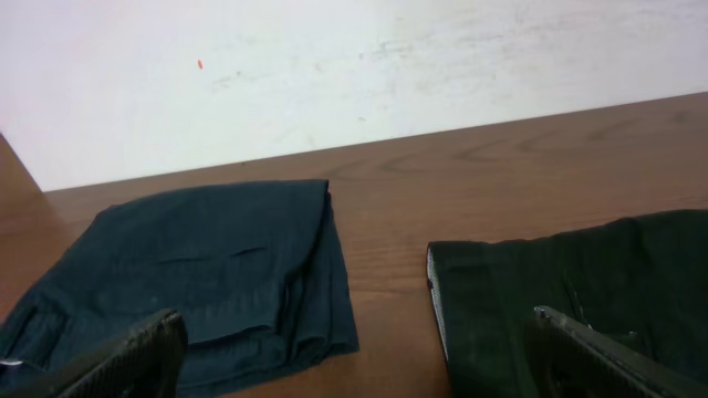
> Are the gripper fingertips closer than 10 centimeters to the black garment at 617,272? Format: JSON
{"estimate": false}
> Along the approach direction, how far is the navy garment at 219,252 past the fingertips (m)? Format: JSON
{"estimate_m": 0.194}
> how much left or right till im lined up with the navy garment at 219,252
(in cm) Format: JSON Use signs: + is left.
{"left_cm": 12.2}
